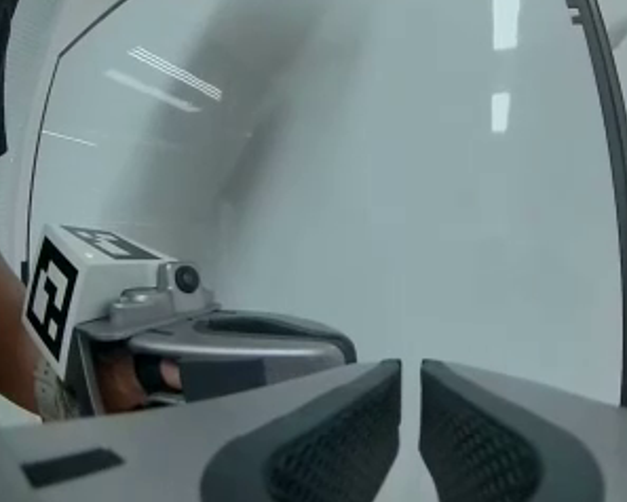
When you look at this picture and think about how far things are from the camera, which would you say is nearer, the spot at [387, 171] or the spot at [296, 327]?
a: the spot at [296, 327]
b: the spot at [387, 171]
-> a
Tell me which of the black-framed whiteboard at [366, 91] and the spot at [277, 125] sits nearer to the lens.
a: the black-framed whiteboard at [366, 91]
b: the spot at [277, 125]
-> a
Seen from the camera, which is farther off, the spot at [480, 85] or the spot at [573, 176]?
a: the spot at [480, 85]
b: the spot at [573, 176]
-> a
